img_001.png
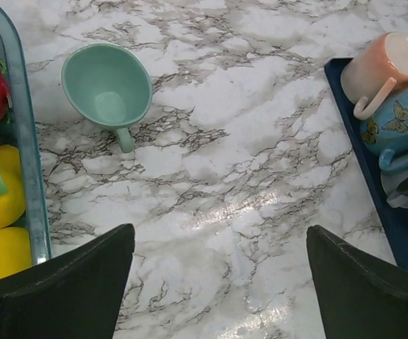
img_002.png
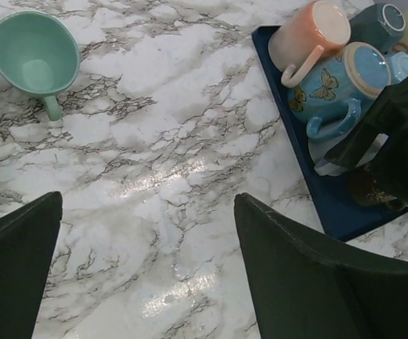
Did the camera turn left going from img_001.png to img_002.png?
no
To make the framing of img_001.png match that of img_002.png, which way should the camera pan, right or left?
right
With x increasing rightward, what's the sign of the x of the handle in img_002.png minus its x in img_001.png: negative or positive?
negative
